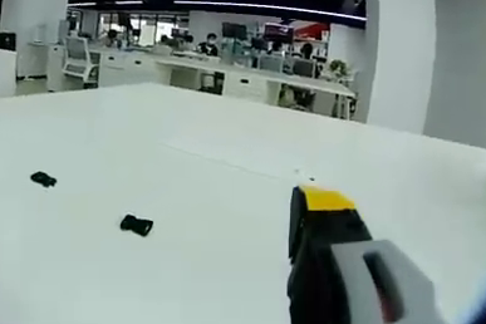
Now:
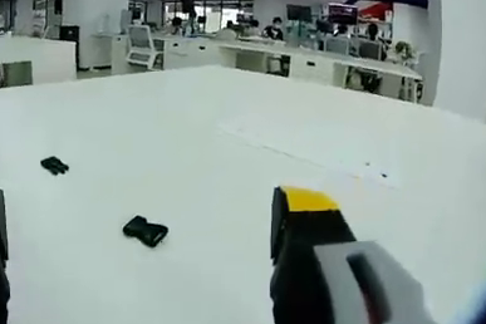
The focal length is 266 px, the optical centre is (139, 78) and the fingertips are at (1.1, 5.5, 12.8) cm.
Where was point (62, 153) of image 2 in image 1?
[44, 168]
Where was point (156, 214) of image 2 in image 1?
[140, 211]
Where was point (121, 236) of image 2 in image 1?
[117, 230]
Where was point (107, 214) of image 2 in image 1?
[96, 215]
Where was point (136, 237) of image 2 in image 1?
[130, 230]
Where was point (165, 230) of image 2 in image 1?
[151, 223]
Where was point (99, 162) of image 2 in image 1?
[79, 176]
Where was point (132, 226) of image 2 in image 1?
[125, 222]
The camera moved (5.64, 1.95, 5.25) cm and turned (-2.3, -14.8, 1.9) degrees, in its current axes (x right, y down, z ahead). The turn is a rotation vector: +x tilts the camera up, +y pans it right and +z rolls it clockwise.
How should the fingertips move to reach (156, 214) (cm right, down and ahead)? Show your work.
Match in image 1: (140, 211)
Lens distortion: significant, but it mostly cancels in the depth
With the camera's turn undone = (140, 211) rotated by (2.3, 14.8, -1.9) degrees = (214, 201)
Shift in x = 214 - 156 = 58 px
Pixels from centre = 214 - 139 = 75 px
Depth = (focal length * move right - pixels from centre * move ahead) / shift = (266 * 5.64 - 75 * 5.25) / 58 = (1500.24 - 393.75) / 58 = 1106.49 / 58 = 19.1 cm
Right of the camera ~ 1.3 cm
Down from the camera ~ 10.7 cm
Offset = (right, down, depth) - fingertips = (1.3, 10.7, 19.1) - (1.1, 5.5, 12.8) = (0.2, 5.2, 6.3) cm
If I closed now, would that point be between the fingertips? no
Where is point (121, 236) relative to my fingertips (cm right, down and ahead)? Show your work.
Match in image 1: (117, 230)
Lens distortion: significant, but it mostly cancels in the depth
With the camera's turn undone = (117, 230) rotated by (2.3, 14.8, -1.9) degrees = (191, 218)
Shift in x = 191 - 121 = 70 px
Pixels from centre = 191 - 139 = 52 px
Depth = (focal length * move right - pixels from centre * move ahead) / shift = (266 * 5.64 - 52 * 5.25) / 70 = (1500.24 - 273) / 70 = 1227.24 / 70 = 17.5 cm
Right of the camera ~ -1.4 cm
Down from the camera ~ 11.9 cm
Offset = (right, down, depth) - fingertips = (-1.4, 11.9, 17.5) - (1.1, 5.5, 12.8) = (-2.5, 6.4, 4.7) cm
If I closed now, would that point be between the fingertips? no
